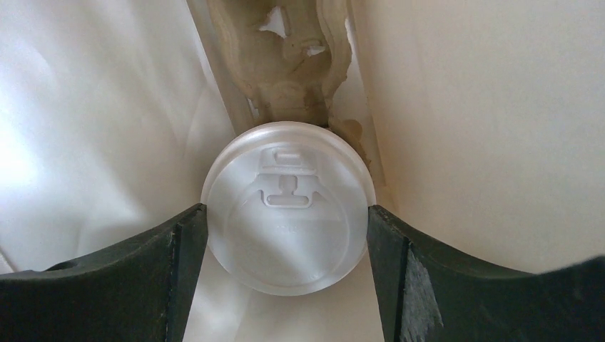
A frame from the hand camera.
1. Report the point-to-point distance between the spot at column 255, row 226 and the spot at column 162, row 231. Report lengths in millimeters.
48 millimetres.
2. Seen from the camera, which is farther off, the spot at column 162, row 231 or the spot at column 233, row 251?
The spot at column 233, row 251.
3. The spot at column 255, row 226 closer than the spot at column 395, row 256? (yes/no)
No.
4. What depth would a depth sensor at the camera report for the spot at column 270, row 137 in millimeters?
131 millimetres.
